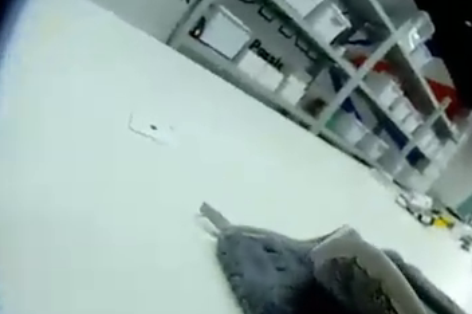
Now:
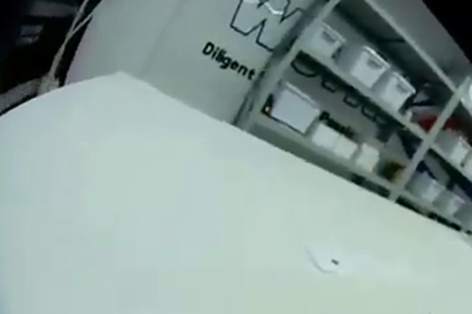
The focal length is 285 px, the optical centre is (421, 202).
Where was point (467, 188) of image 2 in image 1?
[394, 134]
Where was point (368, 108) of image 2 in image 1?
[301, 40]
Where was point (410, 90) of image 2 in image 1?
[346, 24]
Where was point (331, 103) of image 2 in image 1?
[265, 32]
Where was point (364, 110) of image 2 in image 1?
[297, 42]
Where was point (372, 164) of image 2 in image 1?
[296, 97]
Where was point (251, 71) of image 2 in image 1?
out of view
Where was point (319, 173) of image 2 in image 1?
[213, 79]
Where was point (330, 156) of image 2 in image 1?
[255, 85]
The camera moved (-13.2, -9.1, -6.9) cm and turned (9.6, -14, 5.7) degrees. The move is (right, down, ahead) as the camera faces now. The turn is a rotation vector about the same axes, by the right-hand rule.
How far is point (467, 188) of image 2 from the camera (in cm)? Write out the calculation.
Same point in image 1: (394, 134)
Lens distortion: small
With the camera's turn undone = (394, 134) rotated by (-9.6, 14, -5.7) degrees = (460, 182)
Parallax in x = 460 - 467 = -7 px, too small to triangulate
Depth ≈ 436.8 cm
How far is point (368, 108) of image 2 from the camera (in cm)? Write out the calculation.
Same point in image 1: (301, 40)
Lens distortion: too large to triangulate
Depth ≈ 275.7 cm
